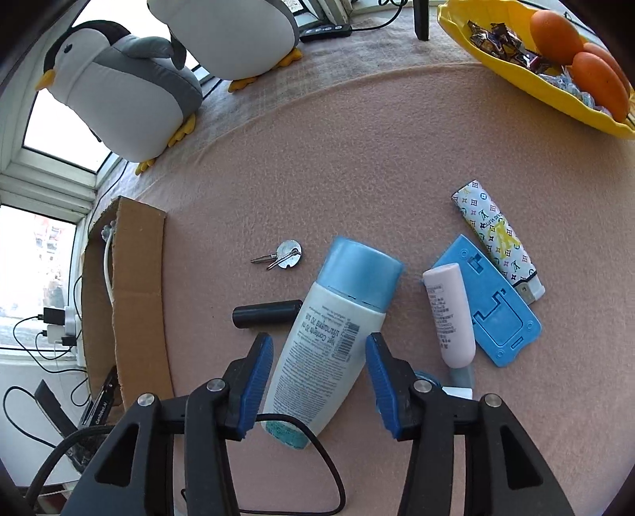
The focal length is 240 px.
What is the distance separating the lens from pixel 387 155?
0.504 ft

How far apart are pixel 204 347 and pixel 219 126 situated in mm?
244

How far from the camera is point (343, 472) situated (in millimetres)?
137

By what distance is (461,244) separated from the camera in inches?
4.60

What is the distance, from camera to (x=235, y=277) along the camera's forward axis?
19.0 centimetres

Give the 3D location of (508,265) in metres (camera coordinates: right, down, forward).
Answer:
(0.108, -0.006, 0.109)

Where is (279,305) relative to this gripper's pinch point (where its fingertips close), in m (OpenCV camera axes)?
(-0.027, -0.018, 0.029)

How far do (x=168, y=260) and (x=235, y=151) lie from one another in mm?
136

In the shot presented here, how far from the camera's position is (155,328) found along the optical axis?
0.676 ft

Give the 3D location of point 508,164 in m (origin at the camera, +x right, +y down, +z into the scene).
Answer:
(0.132, -0.078, 0.119)

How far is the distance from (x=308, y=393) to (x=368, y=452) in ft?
0.224

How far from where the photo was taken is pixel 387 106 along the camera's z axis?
0.515 feet

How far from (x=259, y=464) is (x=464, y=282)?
8.37 inches

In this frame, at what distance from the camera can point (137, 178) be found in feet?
1.025

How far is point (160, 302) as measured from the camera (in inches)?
8.65

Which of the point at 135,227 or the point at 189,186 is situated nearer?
the point at 135,227

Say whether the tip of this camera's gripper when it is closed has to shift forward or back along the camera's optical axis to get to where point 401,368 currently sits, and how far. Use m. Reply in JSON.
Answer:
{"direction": "back", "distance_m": 0.042}

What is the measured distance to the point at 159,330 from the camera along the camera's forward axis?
0.211 m

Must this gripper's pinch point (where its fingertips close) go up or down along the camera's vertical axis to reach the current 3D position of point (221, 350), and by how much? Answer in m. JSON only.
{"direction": "down", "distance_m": 0.026}

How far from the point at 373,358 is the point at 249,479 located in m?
0.190

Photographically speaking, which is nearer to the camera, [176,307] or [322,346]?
[322,346]

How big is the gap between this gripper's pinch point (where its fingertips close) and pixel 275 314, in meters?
0.043

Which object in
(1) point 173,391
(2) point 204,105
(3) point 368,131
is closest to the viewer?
(3) point 368,131

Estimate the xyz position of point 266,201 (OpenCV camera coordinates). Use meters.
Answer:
(-0.042, -0.060, 0.187)

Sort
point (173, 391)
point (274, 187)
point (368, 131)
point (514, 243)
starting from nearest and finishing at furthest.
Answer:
point (514, 243), point (368, 131), point (274, 187), point (173, 391)

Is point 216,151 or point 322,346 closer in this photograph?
point 322,346

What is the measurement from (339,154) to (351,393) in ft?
0.551
